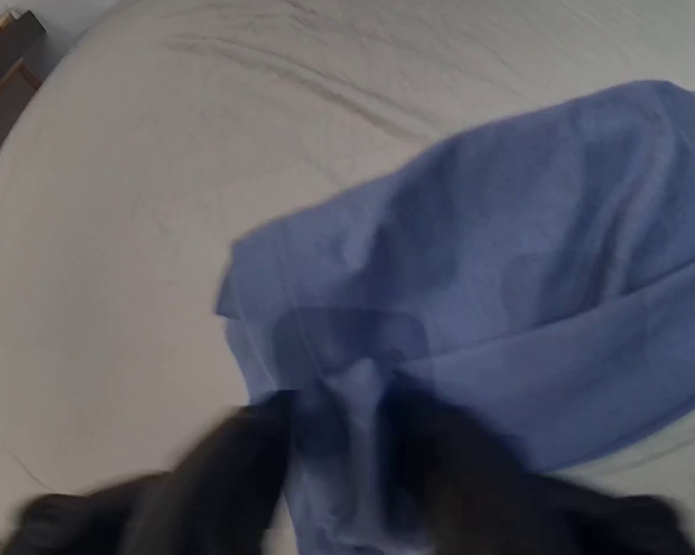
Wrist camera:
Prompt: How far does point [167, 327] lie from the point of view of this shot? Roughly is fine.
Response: 17 centimeters

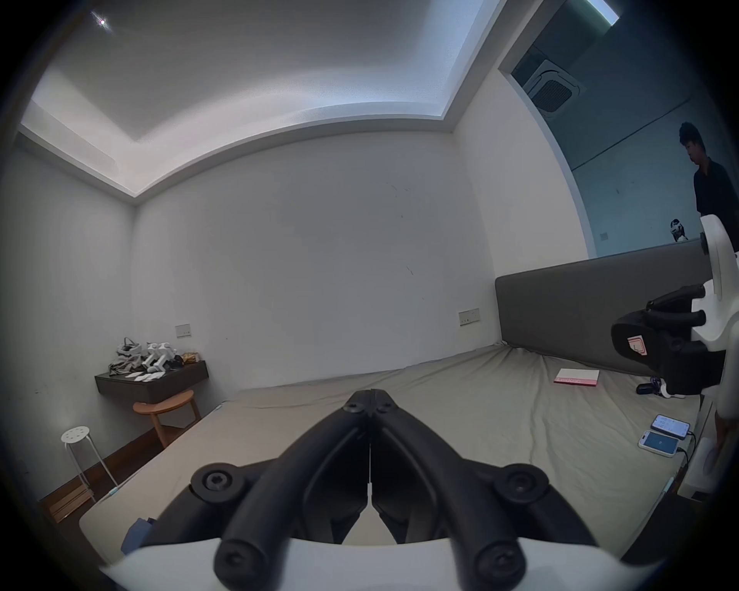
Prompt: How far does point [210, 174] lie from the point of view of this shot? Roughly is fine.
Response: 136 centimeters

